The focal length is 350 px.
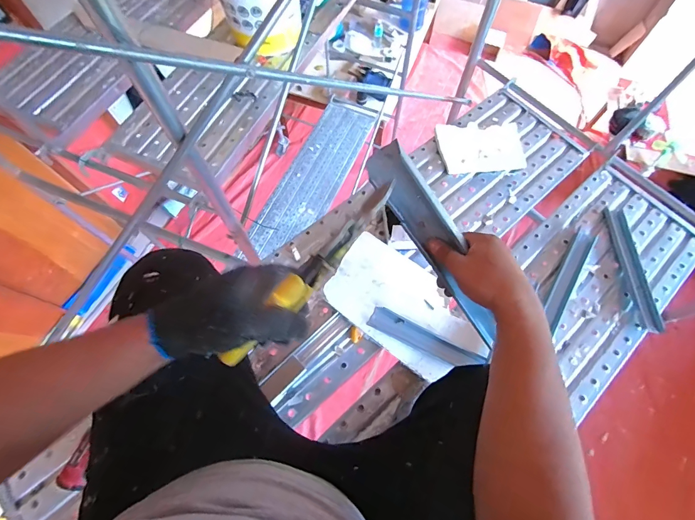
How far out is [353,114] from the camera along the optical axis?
2.526m

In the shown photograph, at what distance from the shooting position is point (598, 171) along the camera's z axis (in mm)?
1035

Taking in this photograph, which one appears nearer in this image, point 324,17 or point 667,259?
point 667,259

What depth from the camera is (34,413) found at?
0.320 meters

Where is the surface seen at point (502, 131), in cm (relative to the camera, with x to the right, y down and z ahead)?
(49.7, -41.2, 108.2)

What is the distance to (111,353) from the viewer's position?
346mm

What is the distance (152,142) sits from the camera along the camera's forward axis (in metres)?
1.077

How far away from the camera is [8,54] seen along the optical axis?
4.053ft

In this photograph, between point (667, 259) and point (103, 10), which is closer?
point (103, 10)

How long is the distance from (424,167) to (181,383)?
855mm

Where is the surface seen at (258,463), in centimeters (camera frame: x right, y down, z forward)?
(-9.7, 22.6, 41.1)

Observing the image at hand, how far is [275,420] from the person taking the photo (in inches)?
17.66

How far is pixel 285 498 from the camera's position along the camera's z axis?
341 millimetres

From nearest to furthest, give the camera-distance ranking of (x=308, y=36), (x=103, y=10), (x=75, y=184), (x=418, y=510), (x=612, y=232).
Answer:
(x=418, y=510)
(x=103, y=10)
(x=612, y=232)
(x=308, y=36)
(x=75, y=184)

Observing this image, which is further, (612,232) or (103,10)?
(612,232)

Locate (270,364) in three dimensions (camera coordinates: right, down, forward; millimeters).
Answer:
(-174, 243, 848)

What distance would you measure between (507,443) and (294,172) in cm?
223.5

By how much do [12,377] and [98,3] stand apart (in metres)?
0.461

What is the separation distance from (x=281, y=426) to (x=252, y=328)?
0.602 feet

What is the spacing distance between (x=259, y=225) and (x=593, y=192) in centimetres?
179.0

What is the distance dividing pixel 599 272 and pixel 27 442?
1121 mm

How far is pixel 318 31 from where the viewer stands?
1296mm

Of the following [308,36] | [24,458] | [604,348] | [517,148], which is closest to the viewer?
[24,458]
